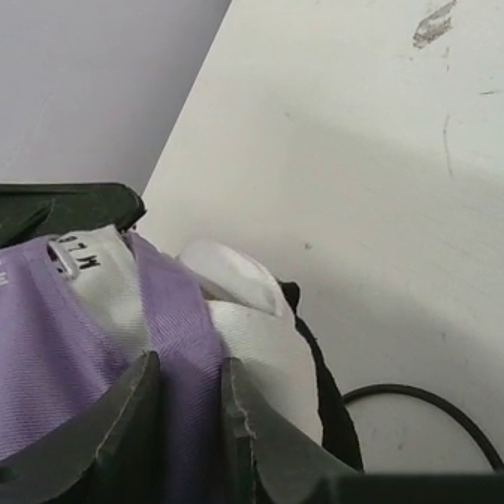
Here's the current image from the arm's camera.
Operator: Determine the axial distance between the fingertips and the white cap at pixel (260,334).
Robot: 8 millimeters
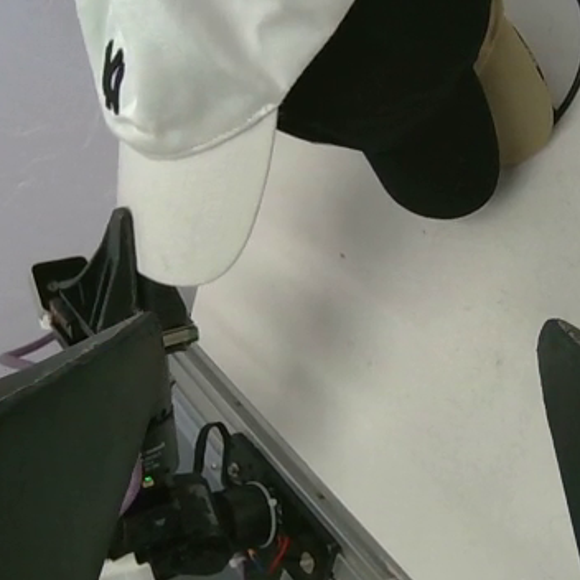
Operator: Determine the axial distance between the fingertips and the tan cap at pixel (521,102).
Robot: 246 millimeters
